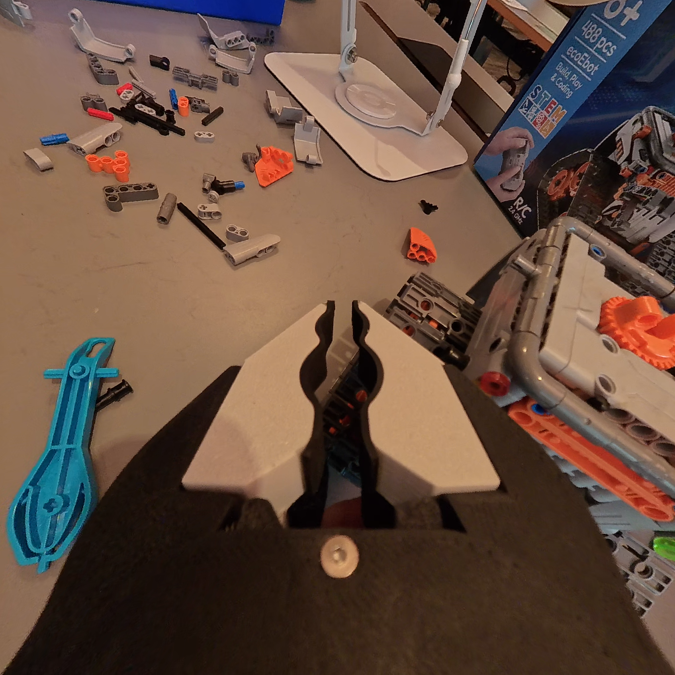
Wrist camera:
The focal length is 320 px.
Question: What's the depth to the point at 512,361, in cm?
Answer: Roughly 9.0 centimeters.

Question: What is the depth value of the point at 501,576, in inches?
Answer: Roughly 1.9 inches.

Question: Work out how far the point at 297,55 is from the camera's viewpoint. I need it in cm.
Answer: Roughly 38.3 centimeters.

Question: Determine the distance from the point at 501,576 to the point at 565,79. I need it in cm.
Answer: Roughly 38.7 centimeters.

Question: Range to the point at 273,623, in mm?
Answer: Roughly 43 millimeters.

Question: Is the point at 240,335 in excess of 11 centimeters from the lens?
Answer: Yep.

